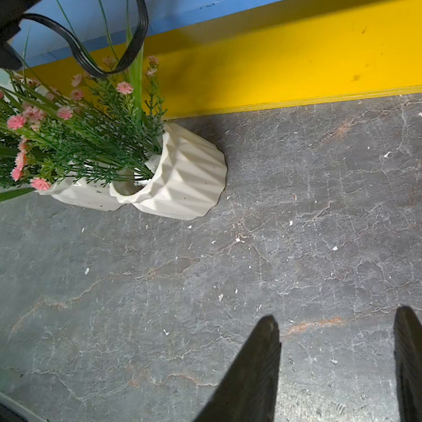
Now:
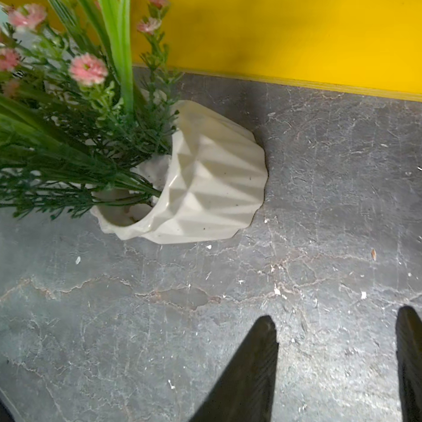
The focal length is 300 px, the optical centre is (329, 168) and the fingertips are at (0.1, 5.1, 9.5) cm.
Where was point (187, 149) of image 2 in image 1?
[172, 143]
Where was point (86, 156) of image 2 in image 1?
[115, 146]
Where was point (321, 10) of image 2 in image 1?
[250, 63]
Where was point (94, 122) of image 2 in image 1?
[120, 127]
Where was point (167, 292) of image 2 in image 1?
[160, 268]
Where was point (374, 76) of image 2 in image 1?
[285, 95]
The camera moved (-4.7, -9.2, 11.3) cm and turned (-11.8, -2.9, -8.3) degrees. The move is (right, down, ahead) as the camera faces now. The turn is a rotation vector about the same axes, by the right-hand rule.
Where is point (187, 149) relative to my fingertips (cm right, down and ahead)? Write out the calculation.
Match in image 1: (172, 143)
Lens distortion: small
With the camera's turn undone = (172, 143) rotated by (11.8, 2.9, 8.3) degrees = (194, 58)
Parallax in y = 58 - 149 = -91 px
Pixels from centre = 58 - 168 = -110 px
Depth = (focal length × move down - pixels from centre × move ahead) / parallax = (300 × (-9.2) - (-110) × 11.3) / (-91) = (-2760 - (-1243)) / (-91) = -1517 / (-91) = 16.7 cm
Right of the camera = (x - centre x) × depth / focal length = (187 - 329) × 16.7 / 300 = -7.9 cm
Down from the camera = (y - centre y) × depth / focal length = (149 - 168) × 16.7 / 300 = -1.1 cm
From the fingertips = (right, down, depth) - fingertips = (-7.9, -1.1, 16.7) - (0.1, 5.1, 9.5) = (-8.0, -6.2, 7.2) cm
Is that point where the fingertips would close? no
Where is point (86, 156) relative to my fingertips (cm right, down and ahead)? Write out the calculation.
Match in image 1: (115, 146)
Lens distortion: small
With the camera's turn undone = (115, 146) rotated by (11.8, 2.9, 8.3) degrees = (138, 53)
Parallax in y = 53 - 156 = -103 px
Pixels from centre = 53 - 168 = -115 px
Depth = (focal length × move down - pixels from centre × move ahead) / parallax = (300 × (-9.2) - (-115) × 11.3) / (-103) = (-2760 - (-1299.5)) / (-103) = -1460.5 / (-103) = 14.2 cm
Right of the camera = (x - centre x) × depth / focal length = (86 - 329) × 14.2 / 300 = -11.5 cm
Down from the camera = (y - centre y) × depth / focal length = (156 - 168) × 14.2 / 300 = -0.6 cm
From the fingertips = (right, down, depth) - fingertips = (-11.5, -0.6, 14.2) - (0.1, 5.1, 9.5) = (-11.6, -5.7, 4.7) cm
Is that point where the fingertips would close? no
